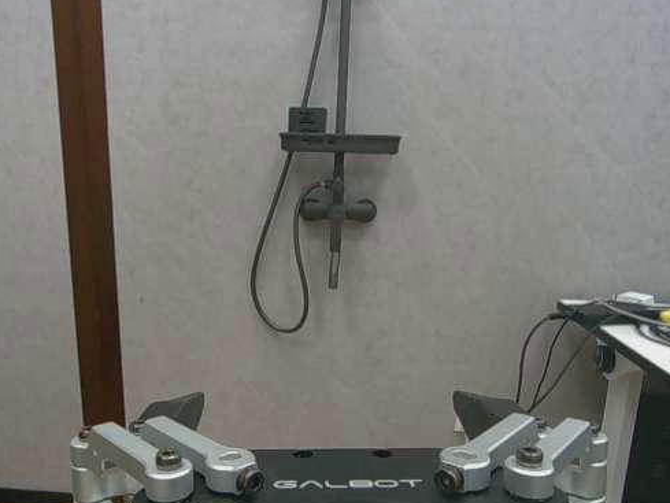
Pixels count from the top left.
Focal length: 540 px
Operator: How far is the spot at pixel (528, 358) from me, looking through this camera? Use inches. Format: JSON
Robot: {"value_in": 57.8}
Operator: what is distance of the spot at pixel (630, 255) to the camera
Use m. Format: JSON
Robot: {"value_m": 1.427}
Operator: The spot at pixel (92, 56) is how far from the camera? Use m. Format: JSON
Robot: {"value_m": 0.583}
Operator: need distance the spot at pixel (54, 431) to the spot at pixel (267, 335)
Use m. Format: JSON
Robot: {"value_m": 0.734}
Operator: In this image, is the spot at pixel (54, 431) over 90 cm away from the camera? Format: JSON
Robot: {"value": true}
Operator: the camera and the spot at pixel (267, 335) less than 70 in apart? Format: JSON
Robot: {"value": true}
